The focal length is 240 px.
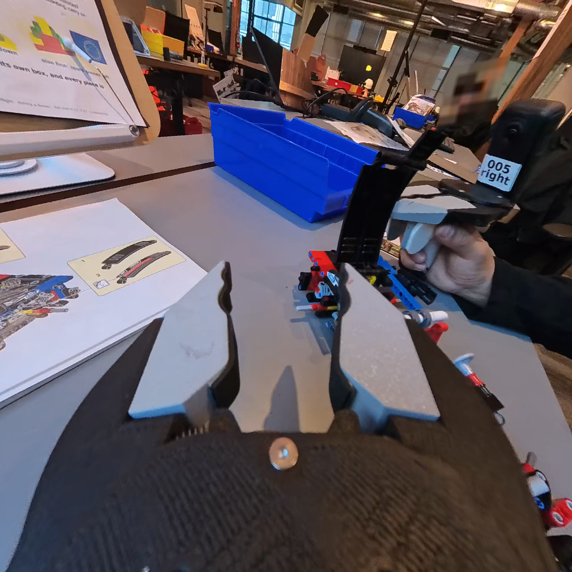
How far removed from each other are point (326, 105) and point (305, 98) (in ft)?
0.296

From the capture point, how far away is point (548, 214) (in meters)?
0.822

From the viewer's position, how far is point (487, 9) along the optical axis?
14.351 ft

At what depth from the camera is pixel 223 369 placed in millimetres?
72

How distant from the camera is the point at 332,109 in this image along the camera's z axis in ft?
2.933

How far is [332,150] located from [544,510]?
573mm

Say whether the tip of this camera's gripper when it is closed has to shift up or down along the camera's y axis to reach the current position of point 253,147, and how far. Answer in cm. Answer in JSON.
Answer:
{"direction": "up", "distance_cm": 21.9}

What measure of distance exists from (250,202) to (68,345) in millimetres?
315

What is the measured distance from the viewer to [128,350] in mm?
77

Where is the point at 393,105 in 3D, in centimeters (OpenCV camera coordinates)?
(195.1, -327.7, 435.9)

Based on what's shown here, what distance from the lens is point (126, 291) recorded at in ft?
0.698

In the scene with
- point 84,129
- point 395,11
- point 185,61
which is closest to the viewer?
point 84,129

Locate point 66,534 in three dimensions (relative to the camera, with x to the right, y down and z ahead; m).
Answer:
(-0.039, 0.044, 0.042)

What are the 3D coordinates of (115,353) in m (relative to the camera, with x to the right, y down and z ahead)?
(-0.124, 0.049, 0.174)

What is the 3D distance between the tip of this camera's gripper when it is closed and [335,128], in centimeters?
65.9

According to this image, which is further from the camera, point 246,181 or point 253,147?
point 246,181

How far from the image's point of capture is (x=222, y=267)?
4.85 inches

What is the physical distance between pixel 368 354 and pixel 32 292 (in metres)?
0.253

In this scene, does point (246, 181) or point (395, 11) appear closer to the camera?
point (246, 181)

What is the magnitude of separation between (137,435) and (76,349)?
0.509 feet

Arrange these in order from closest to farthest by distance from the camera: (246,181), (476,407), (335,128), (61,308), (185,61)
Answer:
1. (476,407)
2. (61,308)
3. (246,181)
4. (335,128)
5. (185,61)

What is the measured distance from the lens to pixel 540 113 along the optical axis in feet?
0.693

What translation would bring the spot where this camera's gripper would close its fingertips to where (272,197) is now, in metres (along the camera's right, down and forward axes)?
(-0.025, -0.145, 0.281)

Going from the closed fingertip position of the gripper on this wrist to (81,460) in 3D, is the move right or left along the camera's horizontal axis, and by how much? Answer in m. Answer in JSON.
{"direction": "left", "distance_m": 0.044}

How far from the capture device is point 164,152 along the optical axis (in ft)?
1.590

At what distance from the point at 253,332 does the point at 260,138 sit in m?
0.330
